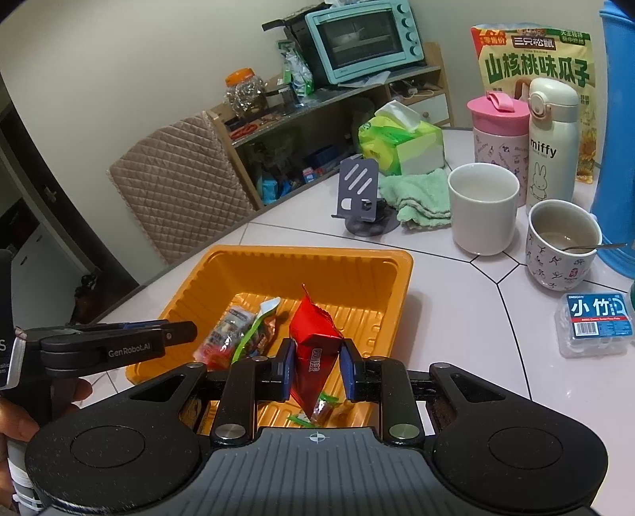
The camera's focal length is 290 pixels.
| the spot at [478, 118] distance from viewpoint | 30.2 centimetres |
| the spot at [89, 151] z distance from camera | 92.4 centimetres |
| the spot at [306, 217] or the spot at [324, 112] farther away | the spot at [324, 112] |
